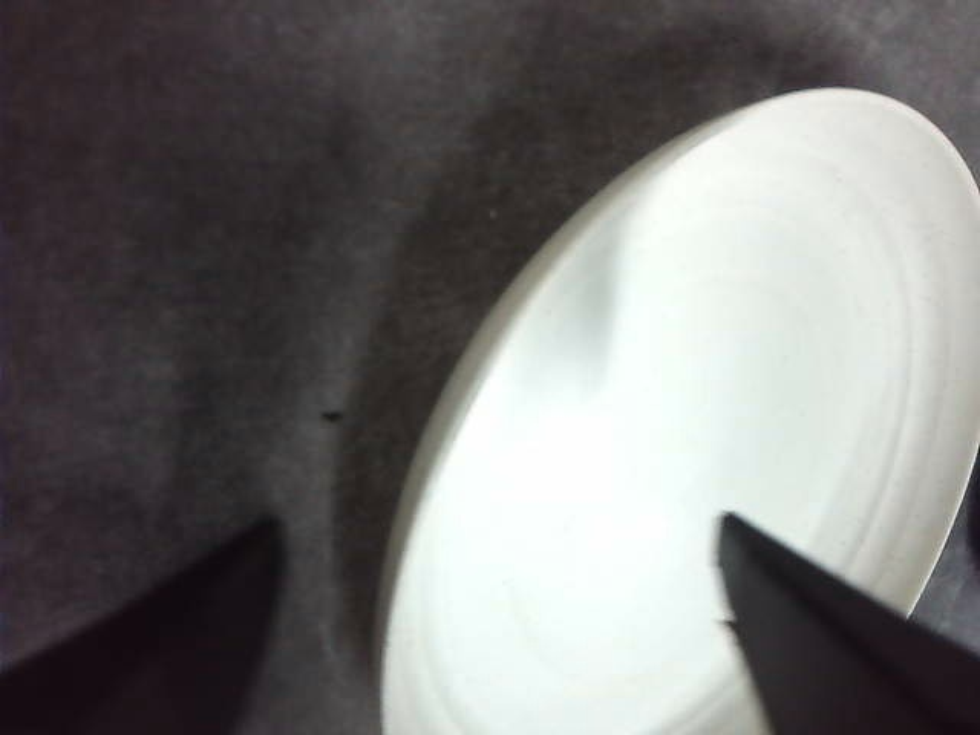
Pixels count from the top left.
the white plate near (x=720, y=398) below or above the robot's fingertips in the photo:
above
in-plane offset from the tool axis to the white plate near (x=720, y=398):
right by 5.5 cm, up by 0.1 cm
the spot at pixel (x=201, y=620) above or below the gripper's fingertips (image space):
below
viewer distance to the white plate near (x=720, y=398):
17.7 cm
